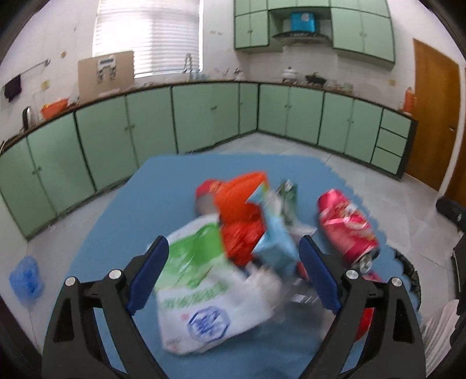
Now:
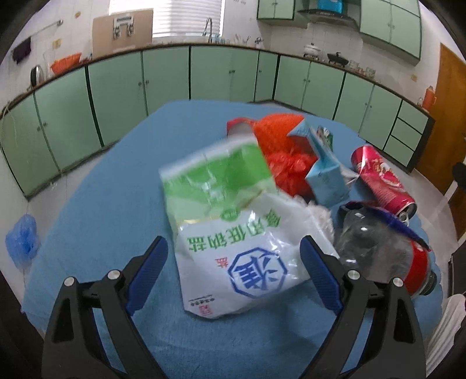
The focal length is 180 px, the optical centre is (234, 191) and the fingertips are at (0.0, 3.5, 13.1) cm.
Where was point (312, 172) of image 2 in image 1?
[259, 244]
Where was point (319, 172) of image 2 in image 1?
[263, 246]
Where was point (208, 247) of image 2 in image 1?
[177, 306]
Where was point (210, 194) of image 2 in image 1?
[180, 267]
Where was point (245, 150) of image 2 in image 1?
[206, 229]
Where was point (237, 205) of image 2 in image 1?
[198, 276]
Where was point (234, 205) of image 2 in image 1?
[196, 276]
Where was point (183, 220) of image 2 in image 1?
[161, 286]
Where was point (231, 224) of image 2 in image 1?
[193, 291]
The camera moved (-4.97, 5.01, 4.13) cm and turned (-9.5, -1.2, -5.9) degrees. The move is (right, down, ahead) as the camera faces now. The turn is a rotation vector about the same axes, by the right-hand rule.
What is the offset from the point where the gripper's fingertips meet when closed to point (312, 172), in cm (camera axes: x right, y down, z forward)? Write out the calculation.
Match in image 1: (259, 244)
Lens distortion: too large to triangulate
Depth by eye ≈ 16.2 cm
Right of the camera ≈ 7.5 cm
Down from the camera ≈ -1.8 cm
Offset = (right, down, depth) - fingertips = (7.5, -1.8, 16.2) - (0.0, 3.5, 13.1) = (7.5, -5.3, 3.1) cm
Would closing now pinch that exact spot? no
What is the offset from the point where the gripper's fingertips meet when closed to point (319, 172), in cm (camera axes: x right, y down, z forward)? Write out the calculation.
Match in image 1: (263, 246)
Lens distortion: too large to triangulate
Depth by eye ≈ 15.8 cm
Right of the camera ≈ 8.1 cm
Down from the camera ≈ -1.8 cm
Offset = (right, down, depth) - fingertips = (8.1, -1.8, 15.8) - (0.0, 3.5, 13.1) = (8.1, -5.3, 2.7) cm
Would closing now pinch that exact spot? no
